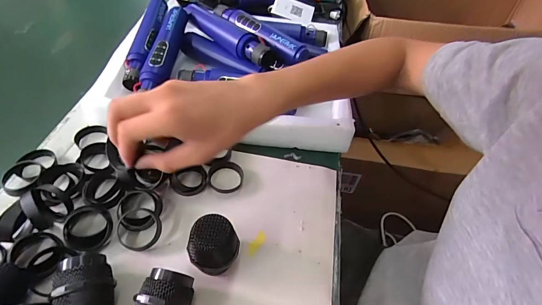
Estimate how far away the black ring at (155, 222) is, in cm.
33.5
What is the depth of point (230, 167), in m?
0.395
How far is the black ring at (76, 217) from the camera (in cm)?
32.9
